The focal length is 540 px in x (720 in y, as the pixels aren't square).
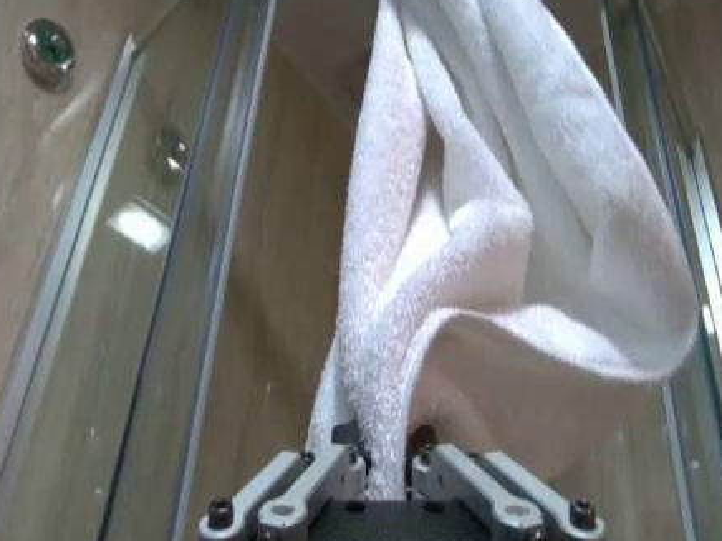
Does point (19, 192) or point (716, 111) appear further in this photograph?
point (716, 111)

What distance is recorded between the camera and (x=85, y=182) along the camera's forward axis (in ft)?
3.11

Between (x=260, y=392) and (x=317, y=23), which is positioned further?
(x=317, y=23)

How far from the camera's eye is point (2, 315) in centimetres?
80.5

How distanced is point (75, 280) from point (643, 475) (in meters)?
1.04

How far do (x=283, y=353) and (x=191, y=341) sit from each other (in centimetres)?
68.5

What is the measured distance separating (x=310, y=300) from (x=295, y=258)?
0.285 ft

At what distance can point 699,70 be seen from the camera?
121.6 cm

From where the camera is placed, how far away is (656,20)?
0.93 m

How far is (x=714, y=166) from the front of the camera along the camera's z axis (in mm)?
1124

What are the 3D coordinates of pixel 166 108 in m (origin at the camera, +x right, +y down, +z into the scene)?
(-0.400, -0.251, 1.108)

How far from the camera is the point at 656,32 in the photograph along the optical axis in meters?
0.91

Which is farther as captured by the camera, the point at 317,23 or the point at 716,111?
the point at 317,23

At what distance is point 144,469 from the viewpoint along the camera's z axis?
21.54 inches

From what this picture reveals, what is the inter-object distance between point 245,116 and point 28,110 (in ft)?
1.59

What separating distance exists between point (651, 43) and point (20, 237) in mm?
1047

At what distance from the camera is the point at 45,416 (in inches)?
31.31

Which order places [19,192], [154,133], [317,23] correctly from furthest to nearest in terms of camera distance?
1. [317,23]
2. [154,133]
3. [19,192]

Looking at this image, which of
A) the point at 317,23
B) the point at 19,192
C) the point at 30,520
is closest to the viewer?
the point at 30,520

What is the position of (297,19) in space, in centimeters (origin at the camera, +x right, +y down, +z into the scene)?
(-16.6, -49.5, 141.3)

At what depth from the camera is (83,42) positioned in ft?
3.41

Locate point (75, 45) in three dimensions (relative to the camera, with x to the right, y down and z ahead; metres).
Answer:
(-0.545, -0.323, 1.023)

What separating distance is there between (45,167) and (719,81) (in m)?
1.36
